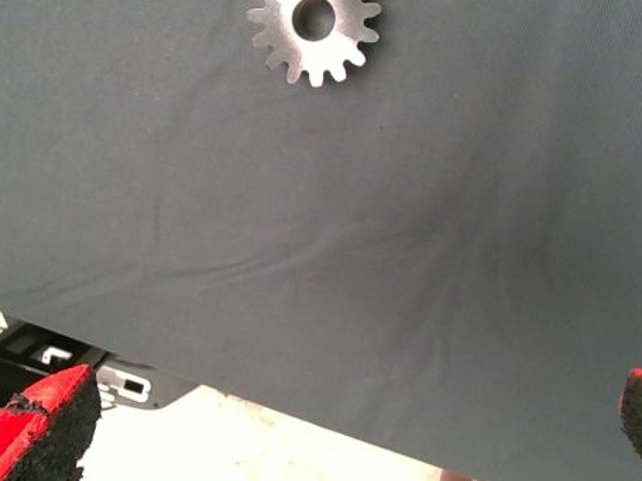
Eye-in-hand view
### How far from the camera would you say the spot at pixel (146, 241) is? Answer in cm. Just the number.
28.3

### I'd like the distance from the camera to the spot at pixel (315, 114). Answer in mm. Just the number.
245

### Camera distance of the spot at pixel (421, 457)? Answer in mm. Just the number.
336

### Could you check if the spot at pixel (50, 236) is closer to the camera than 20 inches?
yes

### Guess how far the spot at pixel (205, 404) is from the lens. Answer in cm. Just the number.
155.6

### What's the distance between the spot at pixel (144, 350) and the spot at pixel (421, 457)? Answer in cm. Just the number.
18.1

